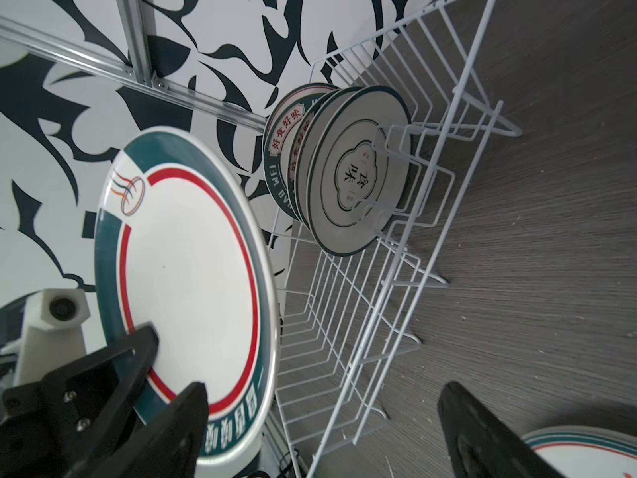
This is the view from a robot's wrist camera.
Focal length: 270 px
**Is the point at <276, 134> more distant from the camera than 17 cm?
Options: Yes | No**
Yes

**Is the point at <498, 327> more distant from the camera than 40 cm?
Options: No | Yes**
No

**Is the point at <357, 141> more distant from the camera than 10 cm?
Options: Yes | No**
Yes

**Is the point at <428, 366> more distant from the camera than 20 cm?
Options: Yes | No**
Yes

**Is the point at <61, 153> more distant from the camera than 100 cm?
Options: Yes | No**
No

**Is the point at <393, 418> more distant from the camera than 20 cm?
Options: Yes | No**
Yes

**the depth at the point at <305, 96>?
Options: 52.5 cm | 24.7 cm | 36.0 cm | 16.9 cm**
36.0 cm

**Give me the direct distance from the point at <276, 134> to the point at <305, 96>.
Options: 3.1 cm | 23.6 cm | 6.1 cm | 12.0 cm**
6.1 cm

